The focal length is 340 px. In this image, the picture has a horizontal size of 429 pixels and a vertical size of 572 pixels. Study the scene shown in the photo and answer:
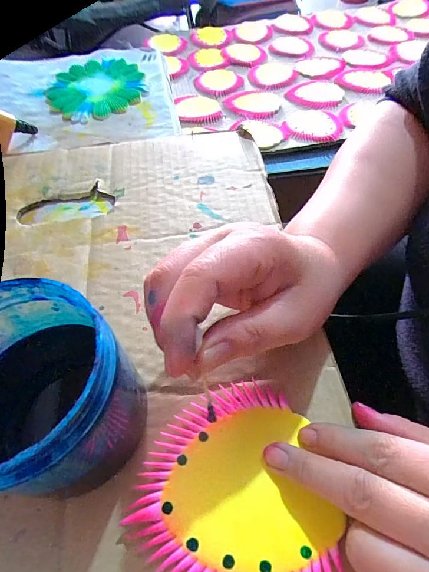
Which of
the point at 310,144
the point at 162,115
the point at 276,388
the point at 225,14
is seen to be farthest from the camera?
the point at 225,14

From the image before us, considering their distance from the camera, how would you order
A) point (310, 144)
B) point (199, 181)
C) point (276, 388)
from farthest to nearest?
1. point (310, 144)
2. point (199, 181)
3. point (276, 388)

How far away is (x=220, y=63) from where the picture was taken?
737 mm

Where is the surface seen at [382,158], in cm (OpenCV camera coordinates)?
(11.6, -8.9, 23.5)

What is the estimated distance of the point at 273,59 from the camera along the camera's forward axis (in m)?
0.76

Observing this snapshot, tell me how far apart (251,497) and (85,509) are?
86 millimetres

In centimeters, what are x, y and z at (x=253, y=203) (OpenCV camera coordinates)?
(3.5, -7.3, 29.8)

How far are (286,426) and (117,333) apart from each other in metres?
0.12

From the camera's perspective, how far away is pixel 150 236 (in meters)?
0.28

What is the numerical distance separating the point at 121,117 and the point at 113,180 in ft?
0.39

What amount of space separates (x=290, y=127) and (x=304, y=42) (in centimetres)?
36.3

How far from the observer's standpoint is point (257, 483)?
0.17m

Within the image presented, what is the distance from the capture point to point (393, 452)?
148 mm

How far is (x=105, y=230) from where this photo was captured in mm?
286

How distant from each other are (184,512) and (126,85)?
1.466ft

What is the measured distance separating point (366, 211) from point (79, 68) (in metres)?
0.43

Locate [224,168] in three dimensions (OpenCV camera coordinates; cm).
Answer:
(0.9, -11.3, 32.5)

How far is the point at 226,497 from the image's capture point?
0.556 ft

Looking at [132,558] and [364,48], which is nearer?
[132,558]

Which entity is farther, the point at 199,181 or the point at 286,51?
the point at 286,51

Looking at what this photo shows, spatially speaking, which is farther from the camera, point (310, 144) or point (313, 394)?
point (310, 144)

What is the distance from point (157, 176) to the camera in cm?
32.3

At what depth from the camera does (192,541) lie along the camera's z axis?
0.16 meters
